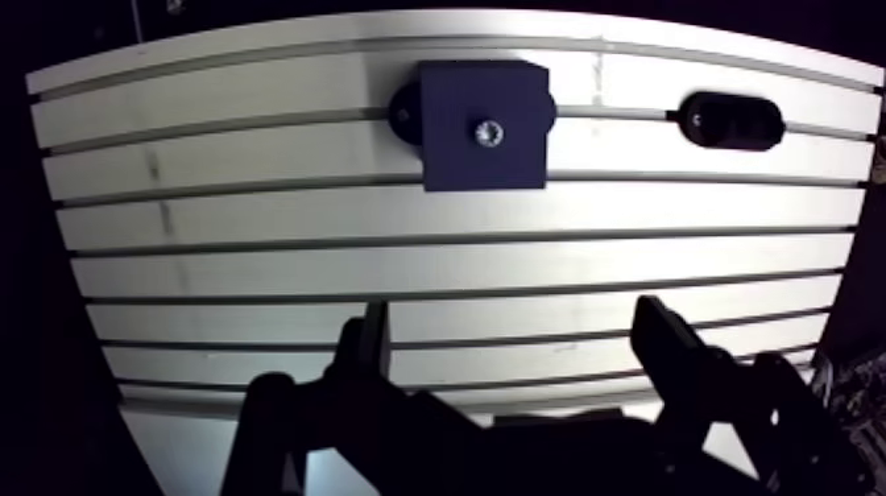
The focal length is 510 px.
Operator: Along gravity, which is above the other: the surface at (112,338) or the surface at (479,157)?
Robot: The surface at (479,157).
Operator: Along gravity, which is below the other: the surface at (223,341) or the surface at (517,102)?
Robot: The surface at (223,341).
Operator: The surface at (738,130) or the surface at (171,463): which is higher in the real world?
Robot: The surface at (738,130).
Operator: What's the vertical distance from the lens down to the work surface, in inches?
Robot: 14.1 inches.
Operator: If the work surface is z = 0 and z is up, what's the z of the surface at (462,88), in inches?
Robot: 2.8 inches.
